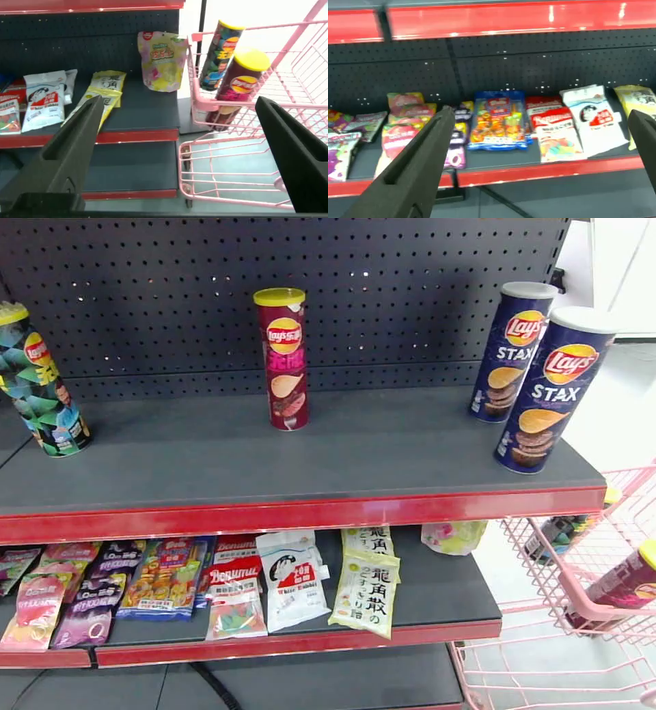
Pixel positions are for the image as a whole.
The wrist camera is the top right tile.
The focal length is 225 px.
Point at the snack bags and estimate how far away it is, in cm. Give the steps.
Location: (499, 119)
Edges: (473, 120), (527, 120)
Size in the image = 527 − 473 = 54 px
Physical size ≈ 16.2 cm
Distance from the camera = focal length × physical size / size in the image = 225 × 16.2 / 54 = 67.5 cm
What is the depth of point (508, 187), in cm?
96.6
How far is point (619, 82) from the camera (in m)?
0.799
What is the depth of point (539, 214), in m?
0.897
